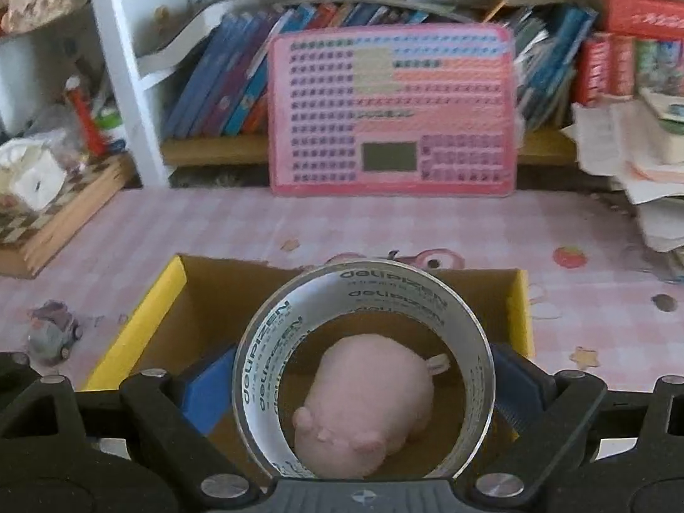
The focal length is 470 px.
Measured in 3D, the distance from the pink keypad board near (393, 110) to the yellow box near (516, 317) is 38.1 cm.
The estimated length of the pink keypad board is 32.3 cm.
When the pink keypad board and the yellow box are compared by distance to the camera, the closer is the yellow box.
